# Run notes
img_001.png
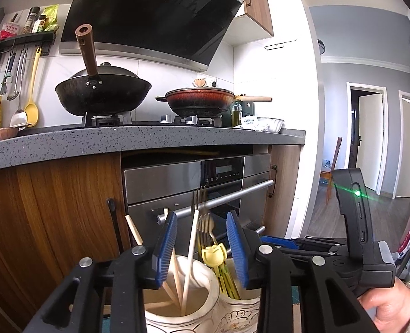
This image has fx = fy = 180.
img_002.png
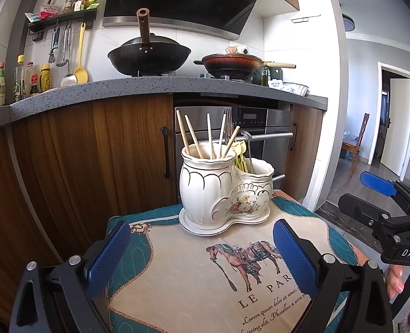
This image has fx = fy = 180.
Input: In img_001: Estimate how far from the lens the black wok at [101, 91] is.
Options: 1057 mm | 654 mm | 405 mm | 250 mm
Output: 405 mm
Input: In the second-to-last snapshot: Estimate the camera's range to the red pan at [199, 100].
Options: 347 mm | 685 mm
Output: 685 mm
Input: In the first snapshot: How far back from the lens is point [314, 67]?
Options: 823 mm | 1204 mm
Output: 823 mm
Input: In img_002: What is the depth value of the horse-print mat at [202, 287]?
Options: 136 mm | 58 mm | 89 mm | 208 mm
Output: 208 mm
